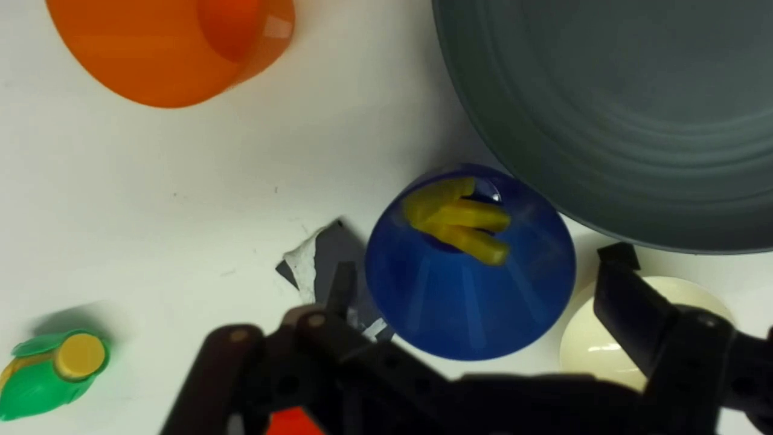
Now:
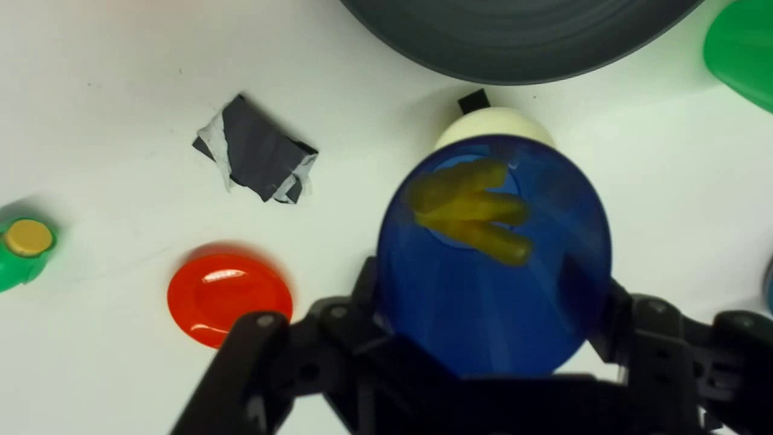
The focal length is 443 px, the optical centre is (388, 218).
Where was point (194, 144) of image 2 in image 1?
[278, 267]
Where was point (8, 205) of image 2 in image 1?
[65, 310]
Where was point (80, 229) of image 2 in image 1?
[135, 345]
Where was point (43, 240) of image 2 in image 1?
[94, 359]
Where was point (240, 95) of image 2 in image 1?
[338, 221]
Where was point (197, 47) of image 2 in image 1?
[298, 166]
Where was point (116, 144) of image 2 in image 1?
[191, 259]
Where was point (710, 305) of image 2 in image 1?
out of view
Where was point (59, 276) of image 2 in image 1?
[103, 391]
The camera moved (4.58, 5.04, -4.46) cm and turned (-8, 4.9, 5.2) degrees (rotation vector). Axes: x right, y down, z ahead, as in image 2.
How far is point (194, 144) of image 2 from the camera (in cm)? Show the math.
Match in image 1: (278, 267)
Lens distortion: small
Without the rotation = (278, 267) rotated by (8, -4.9, -5.2) degrees = (240, 217)
Parallax in y = 217 - 144 = 73 px
Pixels from centre = 217 - 218 = -1 px
Depth = (focal length · move down - pixels from centre · move ahead) / parallax = (443 · 5.04 - (-1) · (-4.46)) / 73 = (2232.72 - 4.46) / 73 = 2228.26 / 73 = 30.5 cm
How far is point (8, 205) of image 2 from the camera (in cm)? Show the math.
Match in image 1: (65, 310)
Lens distortion: small
Without the rotation = (65, 310) rotated by (8, -4.9, -5.2) degrees = (20, 283)
Parallax in y = 283 - 205 = 78 px
Pixels from centre = 283 - 218 = 65 px
Depth = (focal length · move down - pixels from centre · move ahead) / parallax = (443 · 5.04 - 65 · (-4.46)) / 78 = (2232.72 - (-289.9)) / 78 = 2522.62 / 78 = 32.3 cm
